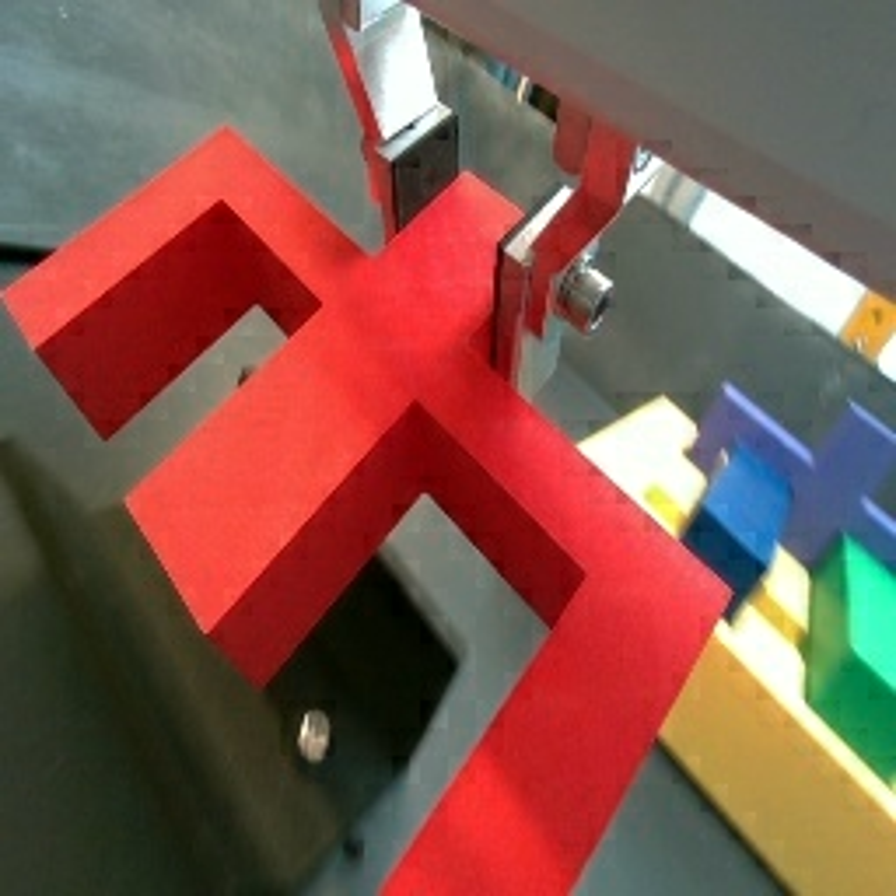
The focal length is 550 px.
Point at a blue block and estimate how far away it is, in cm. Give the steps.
Position in the image: (740, 523)
Edge pixels: (696, 512), (771, 550)
Size in the image = sqrt((771 - 696)^2 + (550 - 512)^2) = 84 px
True size: about 3.8 cm
Depth = focal length * true size / size in the image = 550 * 3.8 / 84 = 24.9 cm
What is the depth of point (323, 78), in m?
0.451
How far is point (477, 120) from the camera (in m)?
0.620
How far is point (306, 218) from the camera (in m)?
0.140
